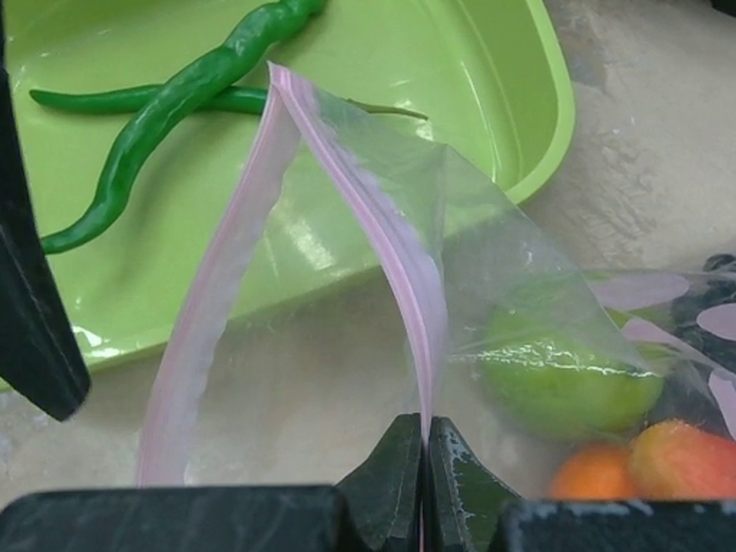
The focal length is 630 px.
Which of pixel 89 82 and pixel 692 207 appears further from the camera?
pixel 89 82

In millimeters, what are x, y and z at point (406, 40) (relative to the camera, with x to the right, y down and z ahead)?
(26, -154, 407)

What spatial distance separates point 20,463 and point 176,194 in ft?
0.561

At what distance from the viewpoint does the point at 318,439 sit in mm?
336

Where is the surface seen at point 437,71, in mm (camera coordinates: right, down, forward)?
(45, -131, 396)

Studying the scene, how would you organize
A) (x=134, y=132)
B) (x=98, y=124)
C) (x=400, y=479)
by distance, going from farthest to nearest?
(x=98, y=124), (x=134, y=132), (x=400, y=479)

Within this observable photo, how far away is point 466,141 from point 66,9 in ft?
0.911

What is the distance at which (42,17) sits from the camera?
427mm

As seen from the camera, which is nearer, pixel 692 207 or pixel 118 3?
pixel 692 207

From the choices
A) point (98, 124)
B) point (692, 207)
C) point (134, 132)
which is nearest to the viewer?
point (692, 207)

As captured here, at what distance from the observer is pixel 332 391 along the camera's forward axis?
0.343 m

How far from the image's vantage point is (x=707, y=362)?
0.216 meters

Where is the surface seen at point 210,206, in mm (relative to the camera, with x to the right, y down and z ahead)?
(-94, -42, 389)

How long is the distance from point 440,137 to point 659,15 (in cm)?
17.2

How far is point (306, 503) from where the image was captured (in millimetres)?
34

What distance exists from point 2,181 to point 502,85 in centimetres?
29.5

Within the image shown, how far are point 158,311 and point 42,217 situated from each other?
0.103 metres

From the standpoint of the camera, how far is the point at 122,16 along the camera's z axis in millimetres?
439

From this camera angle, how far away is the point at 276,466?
0.335 meters

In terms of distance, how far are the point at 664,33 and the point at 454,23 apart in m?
0.137

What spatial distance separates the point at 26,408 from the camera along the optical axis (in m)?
0.366

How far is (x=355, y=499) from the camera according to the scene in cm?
8.6

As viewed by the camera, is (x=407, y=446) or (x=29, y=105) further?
(x=29, y=105)
